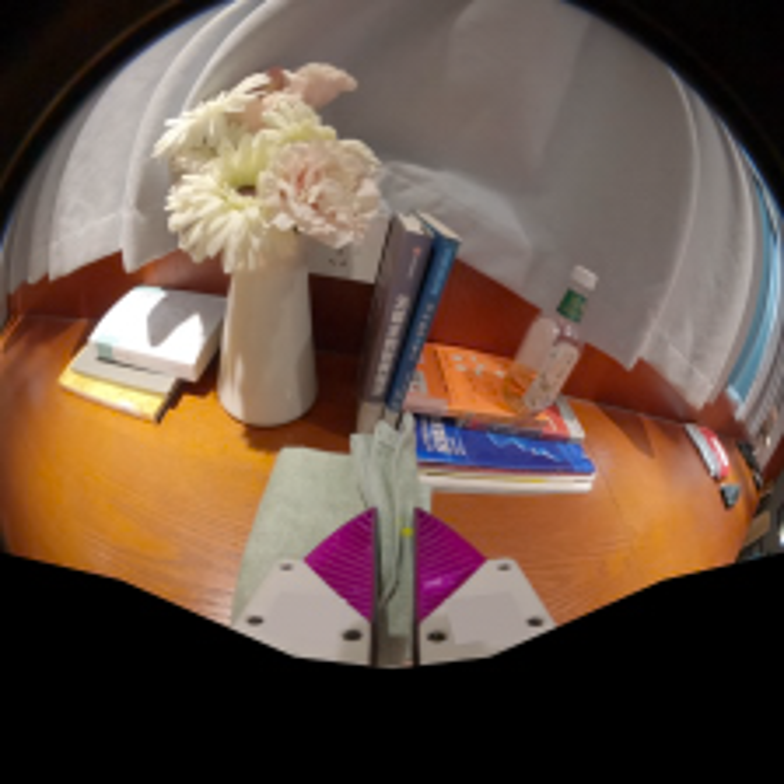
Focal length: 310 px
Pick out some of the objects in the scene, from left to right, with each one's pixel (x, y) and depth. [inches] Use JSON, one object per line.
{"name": "white book", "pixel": [159, 330], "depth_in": 12.4}
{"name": "white flower", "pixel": [211, 218], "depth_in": 5.5}
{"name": "white vase", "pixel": [267, 376], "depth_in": 11.9}
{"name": "white flower", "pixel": [327, 190], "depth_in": 6.2}
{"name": "gray upright book", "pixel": [407, 246], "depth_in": 8.8}
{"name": "blue paperback book", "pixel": [439, 439], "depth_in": 13.8}
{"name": "blue upright book", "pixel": [446, 246], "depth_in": 8.4}
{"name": "white book", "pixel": [449, 484], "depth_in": 12.7}
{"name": "orange book", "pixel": [460, 383], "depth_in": 15.8}
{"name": "clear plastic bottle", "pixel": [547, 355], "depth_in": 12.8}

